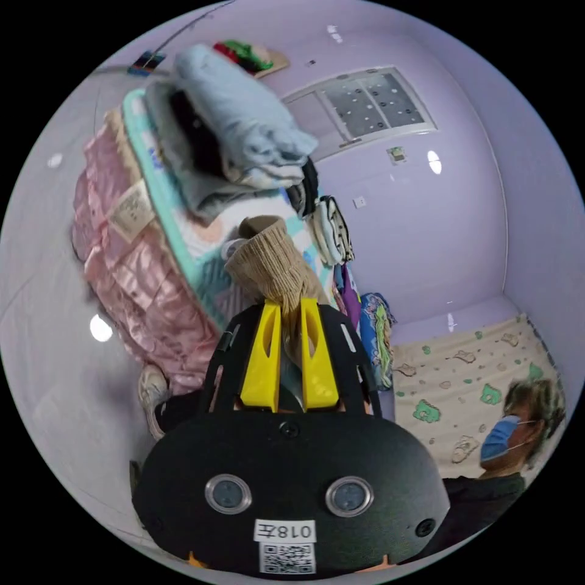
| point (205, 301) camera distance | 24.0 cm |
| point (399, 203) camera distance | 141.8 cm |
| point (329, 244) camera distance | 78.6 cm |
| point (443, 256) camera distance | 151.0 cm |
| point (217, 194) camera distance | 21.8 cm |
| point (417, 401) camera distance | 112.8 cm |
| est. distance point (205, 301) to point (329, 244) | 67.7 cm |
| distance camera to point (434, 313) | 188.2 cm |
